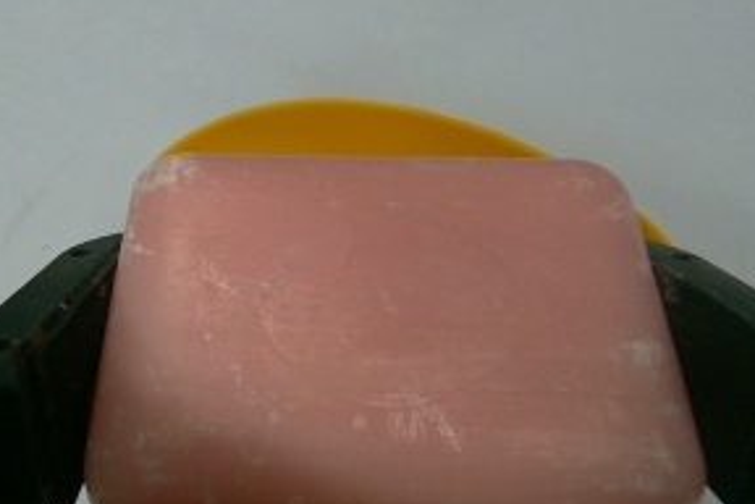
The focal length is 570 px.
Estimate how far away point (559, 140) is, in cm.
17.8
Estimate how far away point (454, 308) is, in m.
0.074
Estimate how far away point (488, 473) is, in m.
0.065
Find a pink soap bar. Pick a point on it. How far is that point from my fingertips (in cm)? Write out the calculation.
Where the fingertips would meet: at (369, 277), depth ≈ 11.2 cm
Pink soap bar: at (389, 360), depth ≈ 7.1 cm
Ahead = object depth - fingertip depth = 7.1 - 11.2 = -4.1 cm
Right of the fingertips ≈ -0.1 cm
Down from the fingertips ≈ 0.8 cm
Distance = √(ahead² + right² + down²) = √((-4.1)² + (-0.1)² + 0.8²) = 4.2 cm
